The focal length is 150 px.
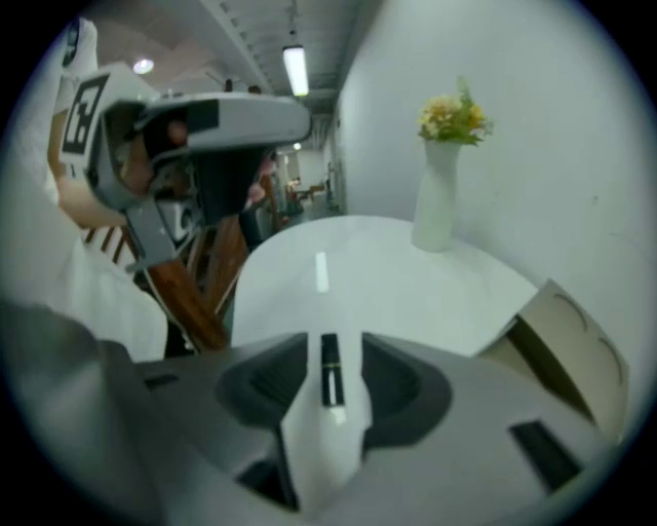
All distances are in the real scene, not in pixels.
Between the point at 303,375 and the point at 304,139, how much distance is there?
0.17 m

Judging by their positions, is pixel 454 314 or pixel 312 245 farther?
pixel 312 245

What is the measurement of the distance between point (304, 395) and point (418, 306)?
183 millimetres

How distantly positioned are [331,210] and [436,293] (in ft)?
12.80

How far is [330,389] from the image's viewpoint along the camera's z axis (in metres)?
0.11

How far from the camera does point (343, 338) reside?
173 millimetres

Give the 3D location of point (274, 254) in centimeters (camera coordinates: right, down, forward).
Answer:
(-13.7, -0.9, 35.7)

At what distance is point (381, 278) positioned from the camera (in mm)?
260

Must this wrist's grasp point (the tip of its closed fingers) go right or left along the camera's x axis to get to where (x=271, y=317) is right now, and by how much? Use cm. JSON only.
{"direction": "left", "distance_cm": 7.8}

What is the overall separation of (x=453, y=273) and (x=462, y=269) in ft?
0.11

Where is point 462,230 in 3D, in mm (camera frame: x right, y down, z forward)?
(436, -91, 422)

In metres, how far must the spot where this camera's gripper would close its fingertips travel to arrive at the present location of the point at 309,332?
0.09

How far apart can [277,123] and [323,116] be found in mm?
4706

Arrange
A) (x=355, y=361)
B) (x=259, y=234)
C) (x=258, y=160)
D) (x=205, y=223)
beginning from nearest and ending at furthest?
(x=258, y=160) < (x=205, y=223) < (x=355, y=361) < (x=259, y=234)

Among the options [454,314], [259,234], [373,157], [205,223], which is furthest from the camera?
[259,234]

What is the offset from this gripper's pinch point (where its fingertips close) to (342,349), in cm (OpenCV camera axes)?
(1.9, 5.2, 5.4)

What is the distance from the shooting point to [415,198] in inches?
28.24

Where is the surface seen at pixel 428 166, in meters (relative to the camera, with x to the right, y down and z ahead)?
(0.200, -0.189, 0.262)

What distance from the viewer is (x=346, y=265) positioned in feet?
0.99

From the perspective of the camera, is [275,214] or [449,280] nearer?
[449,280]

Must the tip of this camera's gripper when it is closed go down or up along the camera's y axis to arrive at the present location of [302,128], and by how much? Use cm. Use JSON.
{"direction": "up", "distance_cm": 13.6}

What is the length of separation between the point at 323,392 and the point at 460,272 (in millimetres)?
309

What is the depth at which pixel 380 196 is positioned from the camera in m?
1.20

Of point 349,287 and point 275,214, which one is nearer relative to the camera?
point 349,287

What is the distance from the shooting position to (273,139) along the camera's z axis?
3.02 inches

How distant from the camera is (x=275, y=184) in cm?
272.8

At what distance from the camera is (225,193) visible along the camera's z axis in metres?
0.11
